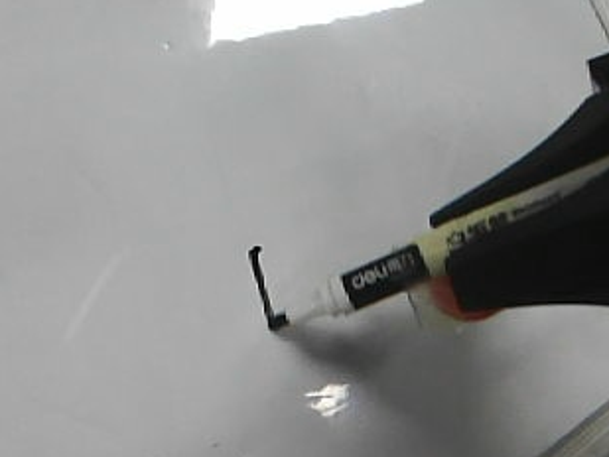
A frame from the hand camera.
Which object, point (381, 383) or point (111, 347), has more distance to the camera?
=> point (381, 383)
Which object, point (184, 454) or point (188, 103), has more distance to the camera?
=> point (188, 103)
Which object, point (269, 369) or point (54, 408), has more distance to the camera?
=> point (269, 369)
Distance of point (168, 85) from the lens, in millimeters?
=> 323 mm
